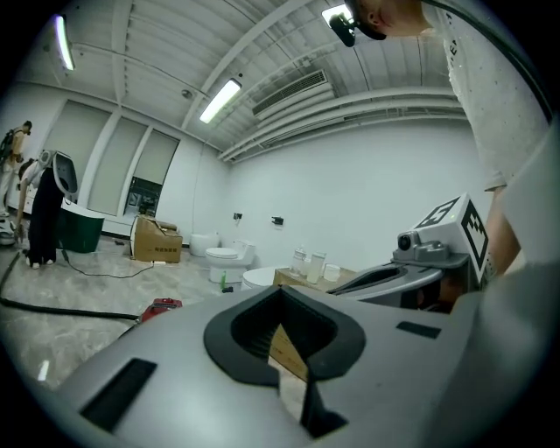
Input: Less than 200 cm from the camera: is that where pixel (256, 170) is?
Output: nope
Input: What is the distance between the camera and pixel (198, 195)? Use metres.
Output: 3.020 m from the camera.
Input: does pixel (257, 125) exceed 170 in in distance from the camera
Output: nope
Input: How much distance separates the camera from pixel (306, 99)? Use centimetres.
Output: 140.4 cm or so.
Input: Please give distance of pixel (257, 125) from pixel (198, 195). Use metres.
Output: ~2.206 m
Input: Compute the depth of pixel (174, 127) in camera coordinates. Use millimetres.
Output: 2223 mm, roughly.
